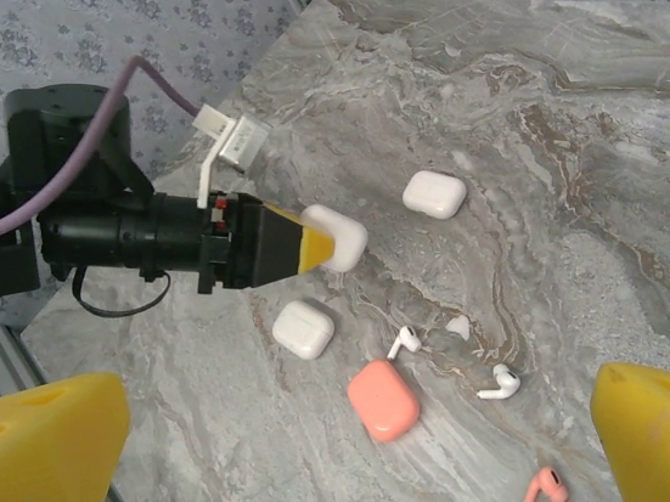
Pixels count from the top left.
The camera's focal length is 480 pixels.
the white earbud @ (507, 381) L/R = right
TCP to the white earbud @ (507, 381) along tool axis (meters) = 0.186
